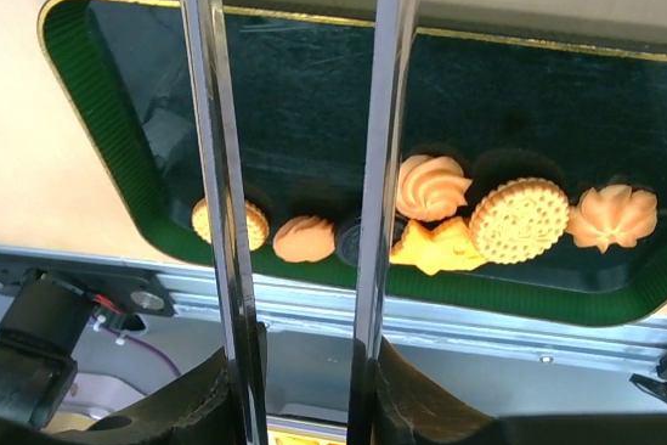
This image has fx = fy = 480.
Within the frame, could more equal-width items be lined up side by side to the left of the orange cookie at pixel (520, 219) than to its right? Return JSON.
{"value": "yes"}
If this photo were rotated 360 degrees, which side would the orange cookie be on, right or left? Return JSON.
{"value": "right"}
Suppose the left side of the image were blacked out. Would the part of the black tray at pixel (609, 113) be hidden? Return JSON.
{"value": "no"}
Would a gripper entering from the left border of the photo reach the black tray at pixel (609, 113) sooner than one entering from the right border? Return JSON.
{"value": "no"}
